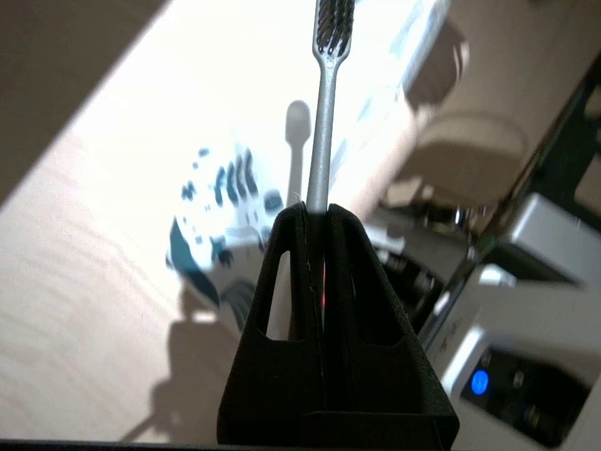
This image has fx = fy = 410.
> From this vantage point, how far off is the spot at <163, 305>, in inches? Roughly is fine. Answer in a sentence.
The distance between the lens and the spot at <163, 305> is 10in.
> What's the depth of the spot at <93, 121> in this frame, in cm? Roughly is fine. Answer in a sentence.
From the viewpoint of this photo, the spot at <93, 121> is 27cm away.
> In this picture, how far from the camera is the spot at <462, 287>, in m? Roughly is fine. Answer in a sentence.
The range from the camera to the spot at <462, 287> is 0.42m.
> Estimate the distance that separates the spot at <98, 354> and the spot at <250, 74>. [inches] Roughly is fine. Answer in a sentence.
The vector from the spot at <98, 354> to the spot at <250, 74> has a length of 8in.
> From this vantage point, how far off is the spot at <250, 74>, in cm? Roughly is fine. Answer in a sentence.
The distance between the lens and the spot at <250, 74> is 29cm.
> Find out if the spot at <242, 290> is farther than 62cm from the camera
No
